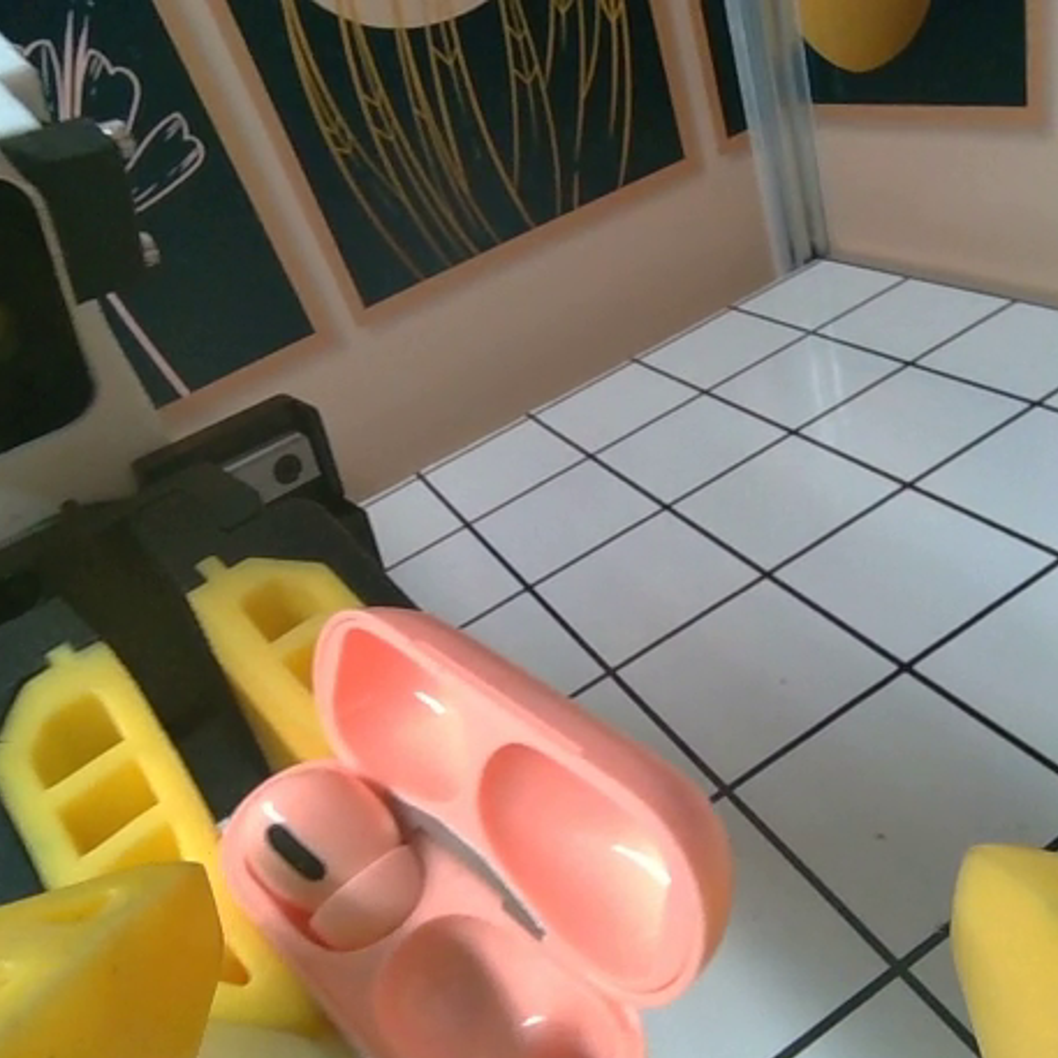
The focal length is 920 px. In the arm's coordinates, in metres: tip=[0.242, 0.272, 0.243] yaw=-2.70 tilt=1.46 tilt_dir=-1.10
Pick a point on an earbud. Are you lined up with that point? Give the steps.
Earbud: at (318, 862)
Spot straight below the gripper: (579, 902)
Offset right in the picture ~ -0.029 m
Offset up in the picture ~ 0.008 m
Picture right, in the arm's axes = (cos(yaw), sin(yaw)) = (cos(-2.70), sin(-2.70)) = (-0.904, -0.427)
Picture up, in the arm's axes = (-sin(yaw), cos(yaw)) = (0.427, -0.904)
Move = offset right * picture right + offset up * picture up = -0.029 * (-0.904, -0.427) + 0.008 * (0.427, -0.904) = (0.030, 0.005) m
Target = tip + move = (0.242, 0.272) + (0.030, 0.005) = (0.272, 0.277) m
Length of the move = sqrt(0.030**2 + 0.005**2) = 0.030 m
Lined up (within 0.02 m)? 0.030 >= 0.02, so no
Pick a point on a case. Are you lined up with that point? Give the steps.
Case: at (457, 1008)
Spot straight below the gripper: (579, 902)
Offset right in the picture ~ -0.016 m
Offset up in the picture ~ -0.003 m
Picture right, in the arm's axes = (cos(yaw), sin(yaw)) = (cos(-2.70), sin(-2.70)) = (-0.904, -0.427)
Picture up, in the arm's axes = (-sin(yaw), cos(yaw)) = (0.427, -0.904)
Move = offset right * picture right + offset up * picture up = -0.016 * (-0.904, -0.427) + (-0.003) * (0.427, -0.904) = (0.013, 0.010) m
Target = tip + move = (0.242, 0.272) + (0.013, 0.010) = (0.255, 0.282) m
Length of the move = sqrt(0.013**2 + 0.010**2) = 0.016 m
Lined up (within 0.02 m)? 0.016 < 0.02, so yes
